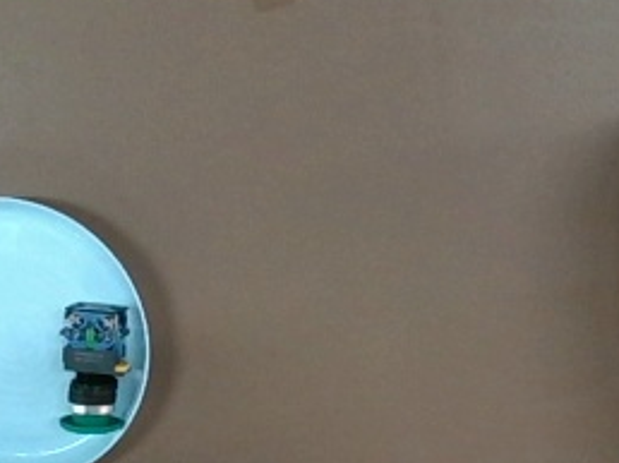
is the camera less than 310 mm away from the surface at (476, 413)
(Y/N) N.
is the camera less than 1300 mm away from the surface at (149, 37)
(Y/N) Y.
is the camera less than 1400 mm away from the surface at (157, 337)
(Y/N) Y.
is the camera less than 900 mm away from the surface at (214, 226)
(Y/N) Y.
